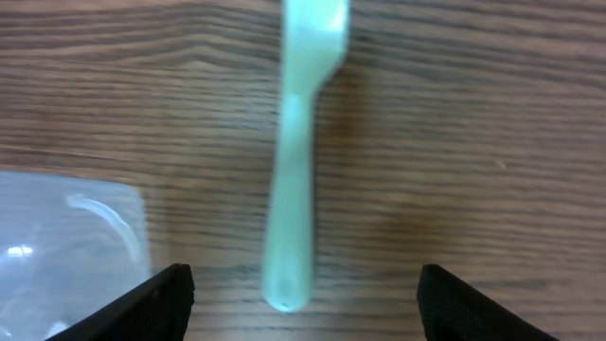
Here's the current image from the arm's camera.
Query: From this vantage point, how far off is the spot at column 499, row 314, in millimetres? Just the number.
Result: 62
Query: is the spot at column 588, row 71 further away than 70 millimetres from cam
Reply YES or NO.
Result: YES.
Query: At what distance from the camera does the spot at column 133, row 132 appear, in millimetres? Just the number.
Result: 124
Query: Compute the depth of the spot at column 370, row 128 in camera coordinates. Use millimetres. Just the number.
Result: 118
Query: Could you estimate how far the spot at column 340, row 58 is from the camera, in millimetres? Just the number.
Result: 111
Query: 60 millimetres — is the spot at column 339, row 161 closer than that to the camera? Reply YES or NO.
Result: NO.
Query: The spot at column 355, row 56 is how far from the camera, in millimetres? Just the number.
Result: 111
